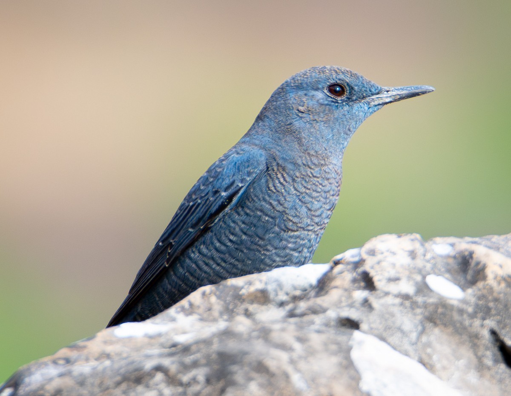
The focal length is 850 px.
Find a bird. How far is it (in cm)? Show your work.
Location: (262, 191)
Edges: (107, 326), (370, 81)
Size in the image = sqrt((370 - 107)^2 + (326 - 81)^2) = 359 px
Physical size ≈ 16.0 cm
Depth = focal length * physical size / size in the image = 850 * 16.0 / 359 = 37.9 cm
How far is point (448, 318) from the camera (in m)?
0.266
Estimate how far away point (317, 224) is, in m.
0.371
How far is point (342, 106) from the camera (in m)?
0.387
